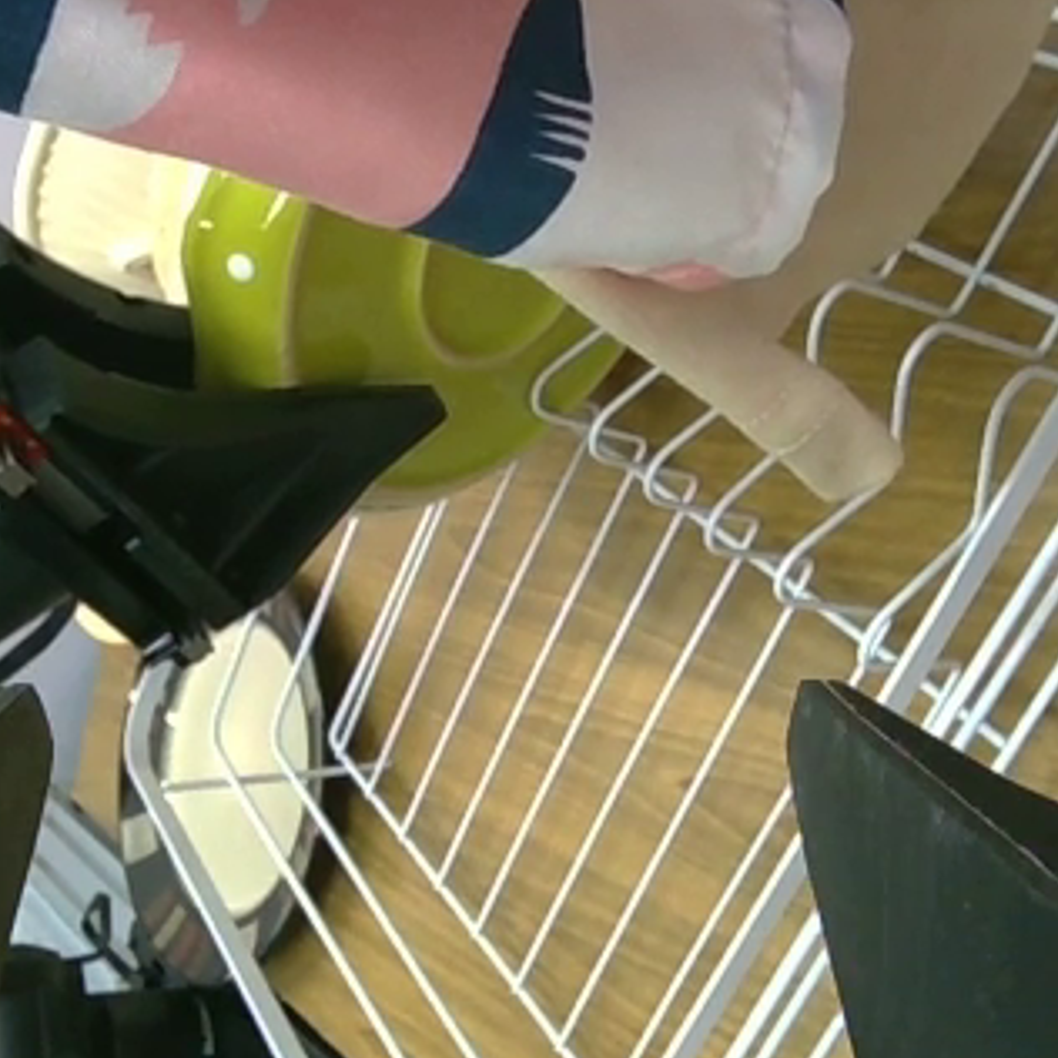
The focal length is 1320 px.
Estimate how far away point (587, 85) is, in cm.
14.7
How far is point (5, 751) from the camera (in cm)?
13.8
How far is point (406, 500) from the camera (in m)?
0.42
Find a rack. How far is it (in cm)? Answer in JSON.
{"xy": [564, 925], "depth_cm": 50.2}
